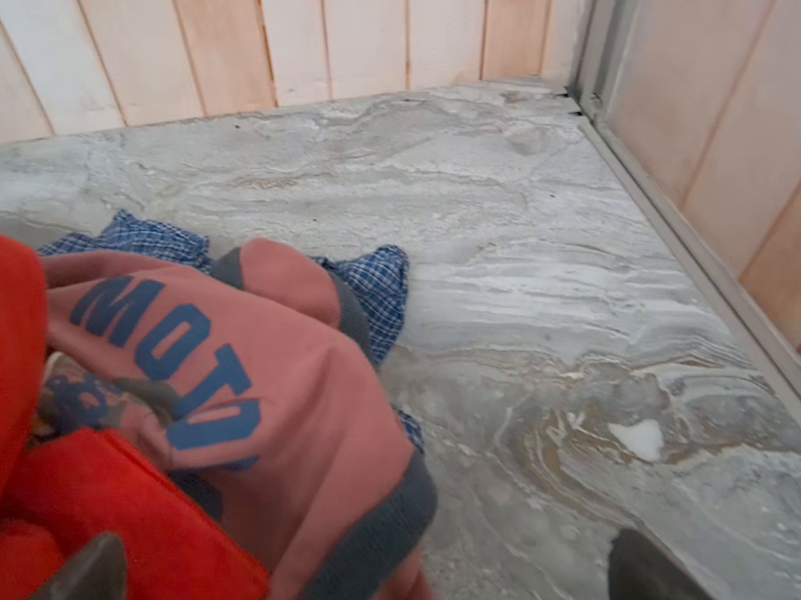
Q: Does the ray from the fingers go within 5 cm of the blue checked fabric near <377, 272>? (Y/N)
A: Y
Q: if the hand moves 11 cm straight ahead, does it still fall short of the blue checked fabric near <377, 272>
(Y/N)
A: Y
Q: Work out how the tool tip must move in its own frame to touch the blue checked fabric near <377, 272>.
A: 0.7 cm right, 3.4 cm down, 17.1 cm forward
